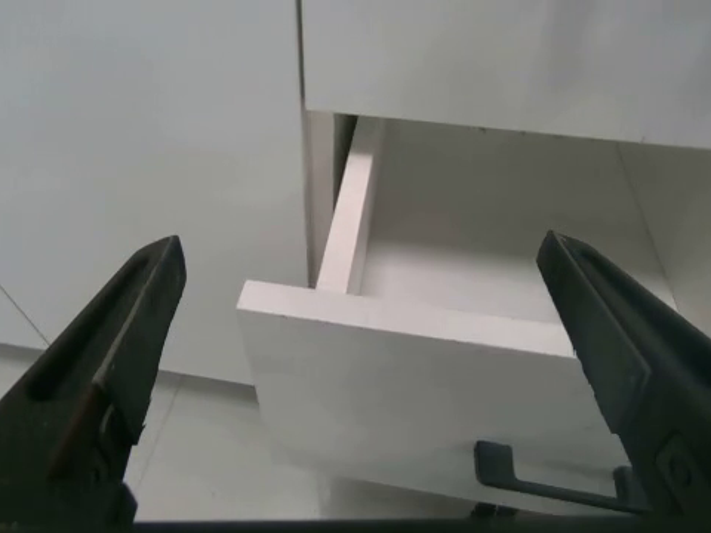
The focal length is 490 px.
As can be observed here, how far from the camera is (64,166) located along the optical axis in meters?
0.358

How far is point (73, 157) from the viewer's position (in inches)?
13.81

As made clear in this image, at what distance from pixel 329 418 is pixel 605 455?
5.84 inches

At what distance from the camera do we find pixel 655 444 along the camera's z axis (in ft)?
0.283

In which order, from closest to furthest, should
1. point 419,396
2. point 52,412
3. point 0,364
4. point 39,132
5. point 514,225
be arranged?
point 52,412
point 419,396
point 39,132
point 514,225
point 0,364

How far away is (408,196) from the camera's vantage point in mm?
493

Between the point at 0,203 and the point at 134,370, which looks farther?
the point at 0,203

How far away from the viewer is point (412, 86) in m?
0.281

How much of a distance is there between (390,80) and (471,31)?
0.165ft

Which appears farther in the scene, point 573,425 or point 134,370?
point 573,425

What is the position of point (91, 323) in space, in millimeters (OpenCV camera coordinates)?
(-51, 11, 89)

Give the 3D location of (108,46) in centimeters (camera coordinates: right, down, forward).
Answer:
(-14.9, -13.3, 28.1)

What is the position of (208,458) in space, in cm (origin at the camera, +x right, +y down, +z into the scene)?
(-18.5, 23.9, 58.5)

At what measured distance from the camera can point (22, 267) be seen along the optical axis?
1.516 ft

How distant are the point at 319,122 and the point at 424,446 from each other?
21.2cm

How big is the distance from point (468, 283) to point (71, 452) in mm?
392

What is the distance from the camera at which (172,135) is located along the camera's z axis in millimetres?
327

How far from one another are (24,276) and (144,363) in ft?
1.575

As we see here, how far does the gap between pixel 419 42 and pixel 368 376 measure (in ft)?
0.583

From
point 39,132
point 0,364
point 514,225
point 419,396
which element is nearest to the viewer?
point 419,396

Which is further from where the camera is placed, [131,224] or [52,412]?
[131,224]

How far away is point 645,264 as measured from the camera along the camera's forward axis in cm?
47.0

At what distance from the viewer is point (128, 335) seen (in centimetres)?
8.9
